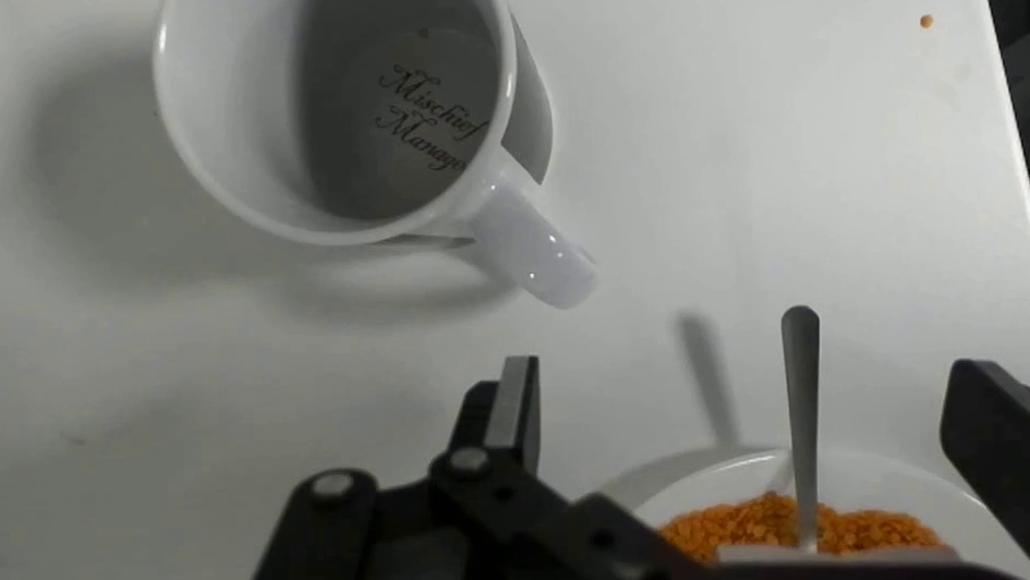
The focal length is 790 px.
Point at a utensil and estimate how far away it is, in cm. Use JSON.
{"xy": [799, 321], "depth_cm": 28.0}
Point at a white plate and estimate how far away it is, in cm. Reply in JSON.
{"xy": [867, 481], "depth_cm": 28.3}
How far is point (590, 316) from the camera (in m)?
0.288
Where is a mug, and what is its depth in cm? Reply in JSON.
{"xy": [353, 99], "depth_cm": 27.7}
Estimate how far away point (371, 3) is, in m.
0.246
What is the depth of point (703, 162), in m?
0.285
